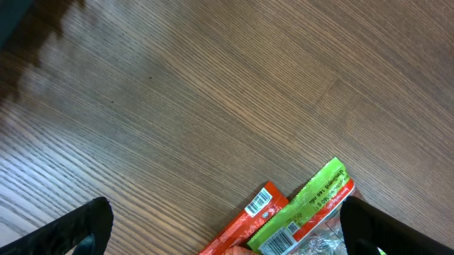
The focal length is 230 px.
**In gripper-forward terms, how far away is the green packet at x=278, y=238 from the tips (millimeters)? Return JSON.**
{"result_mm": 109}

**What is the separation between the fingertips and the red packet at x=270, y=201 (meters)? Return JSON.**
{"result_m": 0.179}

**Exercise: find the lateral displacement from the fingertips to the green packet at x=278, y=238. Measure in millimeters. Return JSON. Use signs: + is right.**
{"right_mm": 58}

